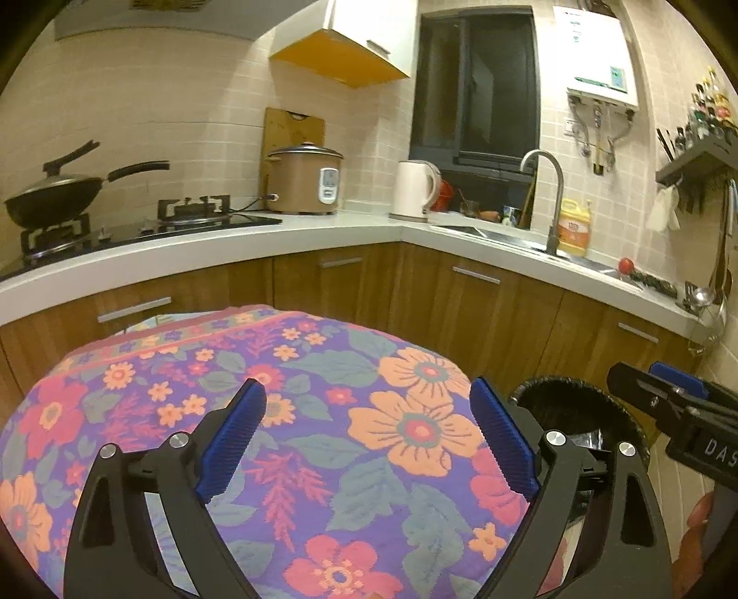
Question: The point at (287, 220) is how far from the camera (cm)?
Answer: 72.1

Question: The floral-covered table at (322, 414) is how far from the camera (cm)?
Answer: 24.7

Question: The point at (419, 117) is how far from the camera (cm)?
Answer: 136.1

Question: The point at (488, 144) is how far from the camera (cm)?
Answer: 115.4

